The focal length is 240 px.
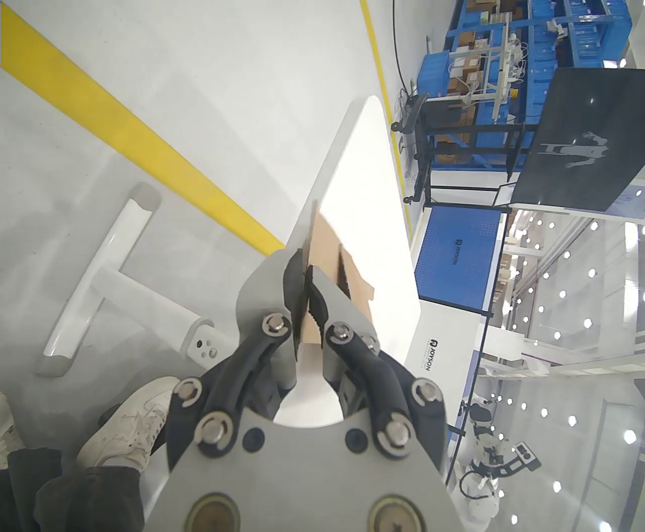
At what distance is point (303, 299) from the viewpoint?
0.12 metres

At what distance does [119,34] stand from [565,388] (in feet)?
23.79

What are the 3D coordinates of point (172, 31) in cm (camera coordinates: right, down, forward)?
(-35.0, -61.6, 56.8)

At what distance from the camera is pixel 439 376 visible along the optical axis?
299.9 centimetres

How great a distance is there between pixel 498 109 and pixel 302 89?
2154 mm

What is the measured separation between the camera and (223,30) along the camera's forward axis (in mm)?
677

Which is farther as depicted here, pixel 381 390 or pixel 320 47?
pixel 320 47

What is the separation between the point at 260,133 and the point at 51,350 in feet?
2.89

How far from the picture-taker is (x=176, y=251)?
0.70 metres

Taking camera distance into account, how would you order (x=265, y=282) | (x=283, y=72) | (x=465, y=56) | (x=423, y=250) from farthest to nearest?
(x=423, y=250), (x=465, y=56), (x=283, y=72), (x=265, y=282)

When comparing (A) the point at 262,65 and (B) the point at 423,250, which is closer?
(A) the point at 262,65

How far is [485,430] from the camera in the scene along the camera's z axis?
61.9 centimetres

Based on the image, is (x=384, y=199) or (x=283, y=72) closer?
(x=384, y=199)

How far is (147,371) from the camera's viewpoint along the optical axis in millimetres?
670

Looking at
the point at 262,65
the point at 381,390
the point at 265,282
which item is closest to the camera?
the point at 381,390

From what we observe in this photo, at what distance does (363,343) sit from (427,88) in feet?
10.28

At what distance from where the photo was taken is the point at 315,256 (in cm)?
16.5

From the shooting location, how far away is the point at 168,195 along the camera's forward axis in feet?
2.14

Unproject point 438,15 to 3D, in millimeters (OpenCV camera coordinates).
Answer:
(1575, -3100, 2642)

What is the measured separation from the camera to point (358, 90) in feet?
4.63

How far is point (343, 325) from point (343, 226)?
13.7cm

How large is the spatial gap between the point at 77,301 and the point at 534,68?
423.8 centimetres

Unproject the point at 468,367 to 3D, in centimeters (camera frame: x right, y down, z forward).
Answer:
(197.4, 118.3, 288.6)
